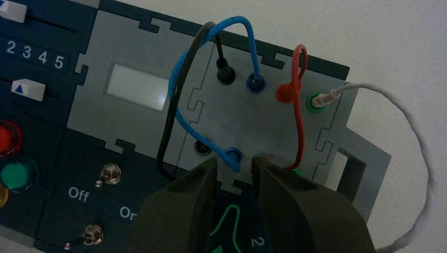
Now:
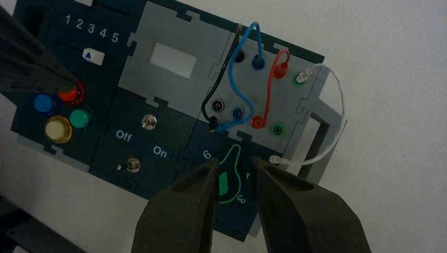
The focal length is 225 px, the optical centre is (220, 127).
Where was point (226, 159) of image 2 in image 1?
[220, 228]
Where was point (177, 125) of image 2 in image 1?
[150, 177]
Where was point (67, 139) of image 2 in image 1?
[2, 204]
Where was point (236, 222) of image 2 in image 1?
out of view
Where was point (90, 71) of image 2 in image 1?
[28, 109]
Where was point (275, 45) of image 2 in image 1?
[278, 56]
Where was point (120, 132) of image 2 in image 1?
[73, 190]
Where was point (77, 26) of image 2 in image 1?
[8, 50]
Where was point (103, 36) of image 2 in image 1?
[43, 61]
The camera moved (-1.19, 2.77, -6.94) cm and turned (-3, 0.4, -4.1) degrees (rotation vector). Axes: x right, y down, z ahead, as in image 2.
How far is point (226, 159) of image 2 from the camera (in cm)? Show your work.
Match in image 1: (220, 228)
Lens distortion: small
With the camera's turn undone = (220, 228) rotated by (3, -0.4, 4.1) degrees = (212, 214)
Parallax in y = 214 − 159 = 55 px
Pixels from centre = 214 − 127 = 87 px
Depth = (focal length × move down − pixels from centre × move ahead) ÷ parallax = (225 × 2.77 − 87 × (-6.94)) ÷ 55 = (623.25 − (-603.78)) ÷ 55 = 1227.03 ÷ 55 = 22.3 cm
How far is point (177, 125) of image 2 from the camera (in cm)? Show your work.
Match in image 1: (150, 177)
Lens distortion: small
With the camera's turn undone = (150, 177) rotated by (3, -0.4, 4.1) degrees = (146, 160)
Parallax in y = 160 − 125 = 35 px
Pixels from centre = 160 − 127 = 33 px
Depth = (focal length × move down − pixels from centre × move ahead) ÷ parallax = (225 × 2.77 − 33 × (-6.94)) ÷ 35 = (623.25 − (-229.02)) ÷ 35 = 852.27 ÷ 35 = 24.4 cm
